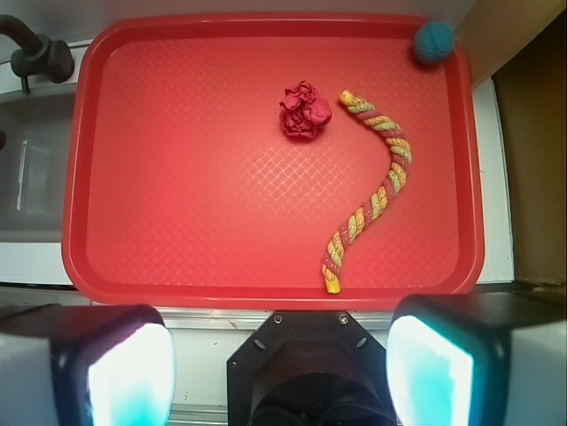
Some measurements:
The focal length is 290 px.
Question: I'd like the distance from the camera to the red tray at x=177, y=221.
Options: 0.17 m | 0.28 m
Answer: 0.28 m

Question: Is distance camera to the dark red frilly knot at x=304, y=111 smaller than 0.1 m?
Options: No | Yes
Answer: No

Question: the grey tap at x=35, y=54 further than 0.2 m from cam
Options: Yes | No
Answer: Yes

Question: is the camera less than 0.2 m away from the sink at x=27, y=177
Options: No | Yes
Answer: No

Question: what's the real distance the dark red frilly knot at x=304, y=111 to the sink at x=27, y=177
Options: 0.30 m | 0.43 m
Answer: 0.30 m

